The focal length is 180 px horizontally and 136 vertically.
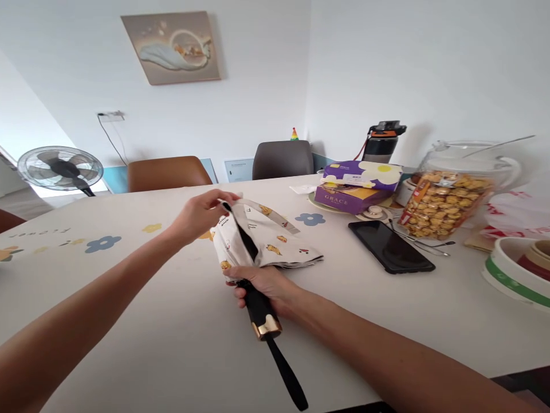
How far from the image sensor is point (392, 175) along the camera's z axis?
44.5 cm

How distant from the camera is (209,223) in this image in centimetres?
24.6

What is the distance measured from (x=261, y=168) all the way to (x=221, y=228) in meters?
1.081

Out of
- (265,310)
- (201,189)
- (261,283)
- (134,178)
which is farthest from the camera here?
(134,178)

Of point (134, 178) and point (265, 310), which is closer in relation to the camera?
point (265, 310)

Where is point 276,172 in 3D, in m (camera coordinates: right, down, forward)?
(0.007, -0.334, 1.338)

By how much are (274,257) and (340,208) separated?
277mm

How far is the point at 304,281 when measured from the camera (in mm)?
307

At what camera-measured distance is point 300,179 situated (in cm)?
78.5

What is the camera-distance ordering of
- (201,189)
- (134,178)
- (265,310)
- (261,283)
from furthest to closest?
(134,178)
(201,189)
(261,283)
(265,310)

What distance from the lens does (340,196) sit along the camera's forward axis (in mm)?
477

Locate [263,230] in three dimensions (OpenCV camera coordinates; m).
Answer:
(-0.028, 0.073, 0.407)

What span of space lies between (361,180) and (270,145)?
97.6cm

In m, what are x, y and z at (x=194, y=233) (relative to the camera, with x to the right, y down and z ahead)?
(-0.110, 0.050, 0.233)

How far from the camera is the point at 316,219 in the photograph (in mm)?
501

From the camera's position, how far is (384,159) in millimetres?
633

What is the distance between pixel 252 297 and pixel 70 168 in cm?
186.0

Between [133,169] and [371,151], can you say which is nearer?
[371,151]

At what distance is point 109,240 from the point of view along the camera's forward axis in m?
0.433

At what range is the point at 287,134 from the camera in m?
1.631

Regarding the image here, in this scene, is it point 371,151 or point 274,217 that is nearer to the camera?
point 274,217

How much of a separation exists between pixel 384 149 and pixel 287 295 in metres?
0.638

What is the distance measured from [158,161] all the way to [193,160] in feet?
0.585
